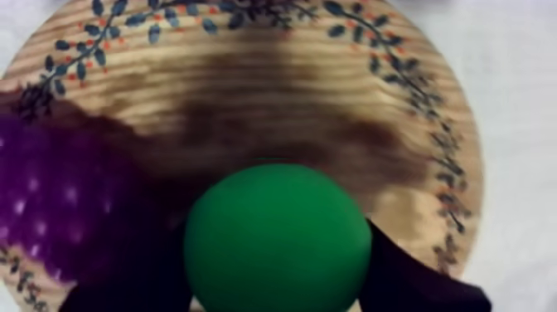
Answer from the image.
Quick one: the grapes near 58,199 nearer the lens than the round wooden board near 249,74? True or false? True.
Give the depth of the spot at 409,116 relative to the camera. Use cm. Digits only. 14.9
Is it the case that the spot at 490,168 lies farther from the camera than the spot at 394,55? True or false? True.
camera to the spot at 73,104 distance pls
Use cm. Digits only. 11.9
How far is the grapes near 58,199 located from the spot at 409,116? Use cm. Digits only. 15.7
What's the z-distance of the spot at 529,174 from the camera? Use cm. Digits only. 18.7
